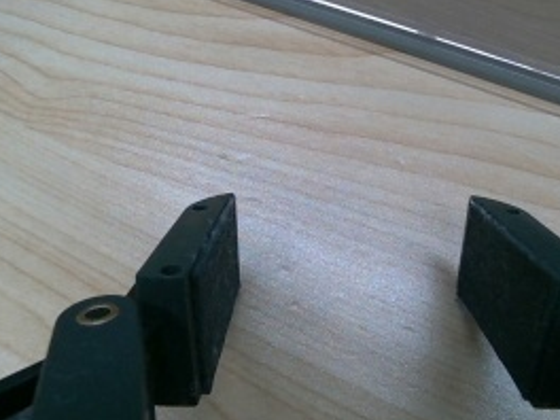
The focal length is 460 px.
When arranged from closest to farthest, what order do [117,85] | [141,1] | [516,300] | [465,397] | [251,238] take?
1. [516,300]
2. [465,397]
3. [251,238]
4. [117,85]
5. [141,1]

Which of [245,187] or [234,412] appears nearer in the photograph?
[234,412]

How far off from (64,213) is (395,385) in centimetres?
9.1

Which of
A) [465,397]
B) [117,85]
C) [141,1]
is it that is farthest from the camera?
[141,1]

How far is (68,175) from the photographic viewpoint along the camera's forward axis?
127 mm

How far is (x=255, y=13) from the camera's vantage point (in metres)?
0.16

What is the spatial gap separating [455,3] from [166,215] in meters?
0.12

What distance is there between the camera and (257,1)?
0.16 m

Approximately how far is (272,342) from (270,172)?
0.148 ft

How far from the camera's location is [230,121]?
13.4cm

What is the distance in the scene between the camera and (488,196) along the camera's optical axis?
4.59 inches

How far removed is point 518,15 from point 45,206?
15.6cm

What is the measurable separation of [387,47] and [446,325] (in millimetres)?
90

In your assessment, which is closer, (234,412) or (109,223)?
(234,412)

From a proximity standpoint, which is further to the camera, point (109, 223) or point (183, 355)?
point (109, 223)

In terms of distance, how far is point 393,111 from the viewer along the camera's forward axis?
0.13m

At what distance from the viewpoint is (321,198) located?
11.9 centimetres

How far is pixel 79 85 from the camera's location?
0.472ft

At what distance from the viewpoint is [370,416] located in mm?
92

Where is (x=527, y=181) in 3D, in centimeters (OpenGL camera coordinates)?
(6.6, 0.8, -11.8)

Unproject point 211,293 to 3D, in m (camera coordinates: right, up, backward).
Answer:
(-0.011, -0.014, -0.076)

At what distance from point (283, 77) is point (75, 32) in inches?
2.84

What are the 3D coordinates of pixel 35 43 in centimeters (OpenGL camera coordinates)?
(-7.9, 5.4, -15.5)
